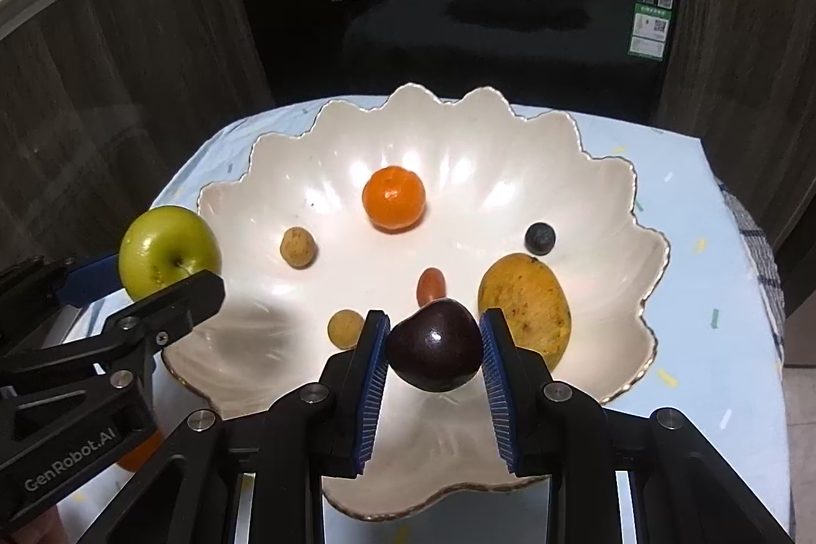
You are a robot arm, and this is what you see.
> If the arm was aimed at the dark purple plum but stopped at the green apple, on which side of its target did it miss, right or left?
left
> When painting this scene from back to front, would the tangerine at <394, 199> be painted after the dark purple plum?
no
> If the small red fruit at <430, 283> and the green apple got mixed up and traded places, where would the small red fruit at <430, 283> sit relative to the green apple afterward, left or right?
left
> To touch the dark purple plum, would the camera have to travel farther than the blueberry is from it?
no
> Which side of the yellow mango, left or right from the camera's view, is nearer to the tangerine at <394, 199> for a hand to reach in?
left
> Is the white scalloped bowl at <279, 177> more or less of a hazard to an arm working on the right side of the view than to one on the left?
less
